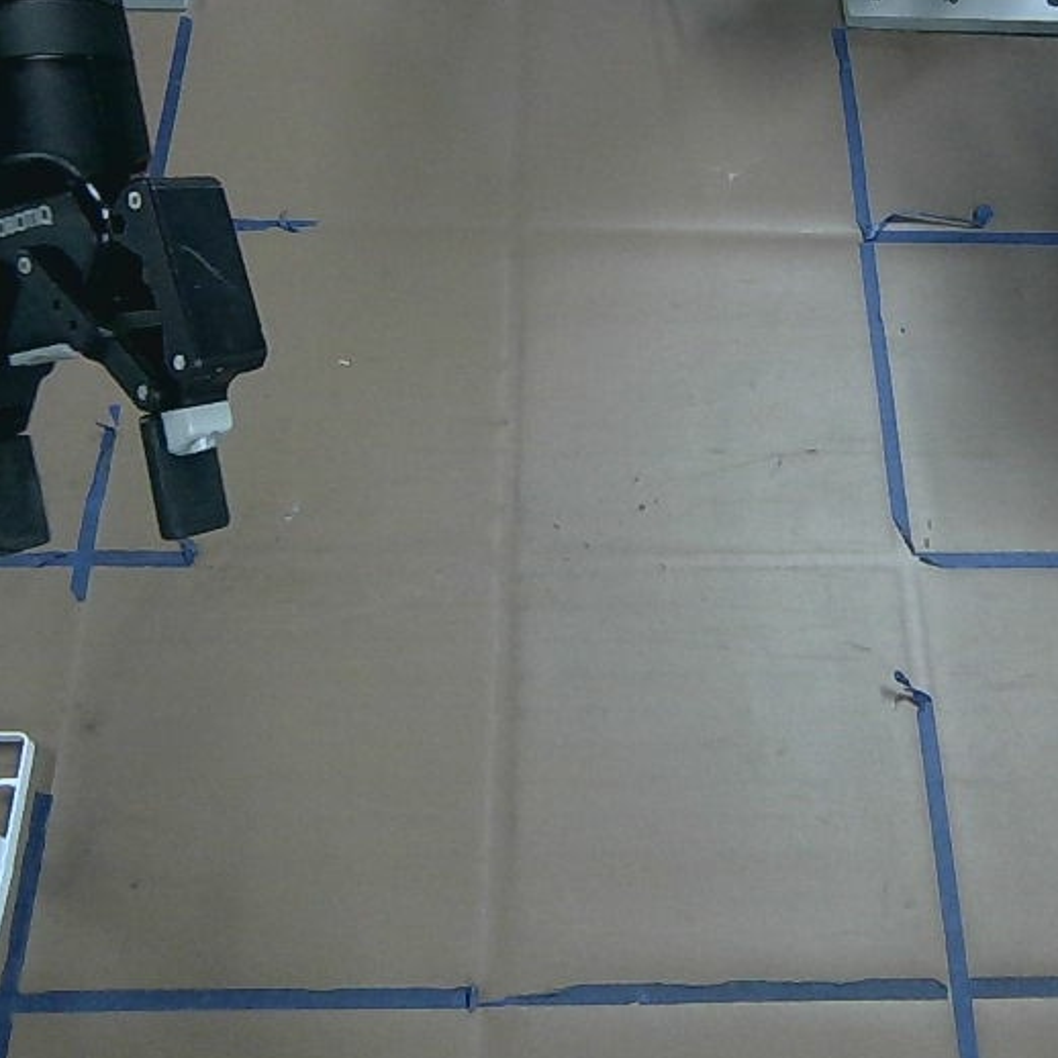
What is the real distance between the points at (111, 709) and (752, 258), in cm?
49.2
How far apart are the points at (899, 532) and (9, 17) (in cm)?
61.3
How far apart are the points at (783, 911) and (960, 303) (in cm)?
41.0
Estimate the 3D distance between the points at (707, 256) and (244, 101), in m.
0.35
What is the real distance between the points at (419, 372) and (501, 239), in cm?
11.6
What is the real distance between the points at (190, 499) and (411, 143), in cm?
61.4
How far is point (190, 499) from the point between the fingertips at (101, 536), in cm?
5.7
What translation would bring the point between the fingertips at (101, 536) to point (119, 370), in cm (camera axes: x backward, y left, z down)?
3.4, -1.8, -5.3
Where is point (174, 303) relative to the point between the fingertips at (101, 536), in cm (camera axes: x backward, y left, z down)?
5.1, -4.0, -7.3
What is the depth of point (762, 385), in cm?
92.3
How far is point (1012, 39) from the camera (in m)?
1.08
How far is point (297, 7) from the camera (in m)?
1.05
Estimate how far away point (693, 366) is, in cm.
92.4
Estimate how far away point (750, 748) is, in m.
0.80
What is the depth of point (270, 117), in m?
1.01
